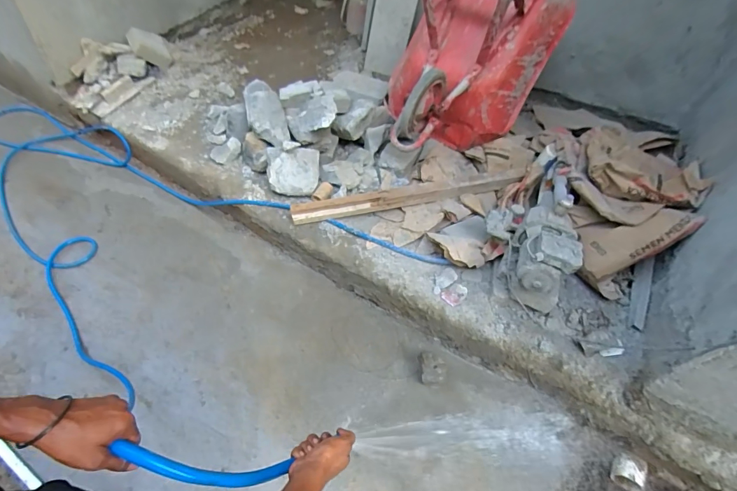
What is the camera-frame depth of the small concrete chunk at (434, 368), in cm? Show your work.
Edge pixels: (429, 351), (429, 384)
Real size across the view ~ 12.5 cm
Apparent size = 384 - 351 = 33 px
Focal length ~ 380 px
Distance from the camera = focal length * real size / apparent size = 380 * 12.5 / 33 = 143.9 cm
